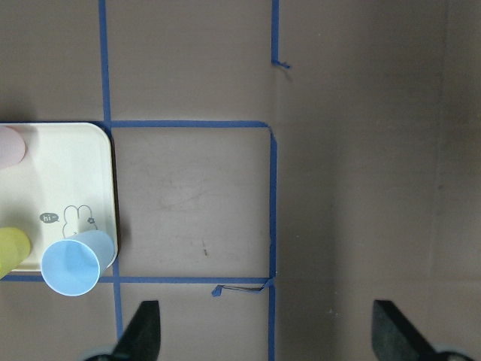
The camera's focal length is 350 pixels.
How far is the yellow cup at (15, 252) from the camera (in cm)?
53.4
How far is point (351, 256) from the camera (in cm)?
52.7
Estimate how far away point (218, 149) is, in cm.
50.6
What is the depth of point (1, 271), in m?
0.459
